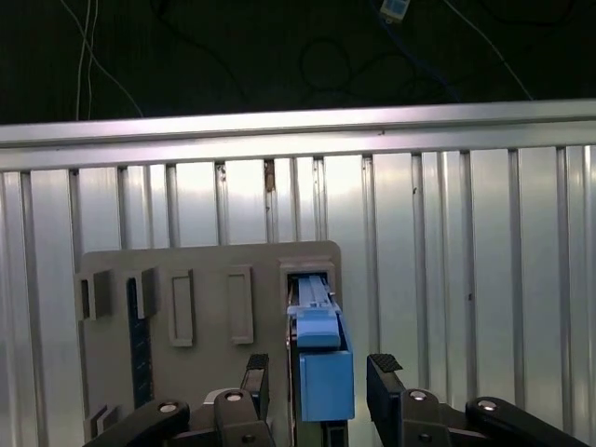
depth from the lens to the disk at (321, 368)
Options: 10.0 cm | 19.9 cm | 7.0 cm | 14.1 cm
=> 14.1 cm
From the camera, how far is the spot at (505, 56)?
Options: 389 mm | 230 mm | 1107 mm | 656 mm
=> 1107 mm
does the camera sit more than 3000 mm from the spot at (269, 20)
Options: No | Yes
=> No
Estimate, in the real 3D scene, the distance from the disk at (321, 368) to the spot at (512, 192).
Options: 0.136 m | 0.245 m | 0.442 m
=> 0.245 m
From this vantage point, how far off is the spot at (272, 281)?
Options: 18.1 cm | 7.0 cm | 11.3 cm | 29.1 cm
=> 29.1 cm
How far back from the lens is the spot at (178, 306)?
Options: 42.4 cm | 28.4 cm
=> 28.4 cm
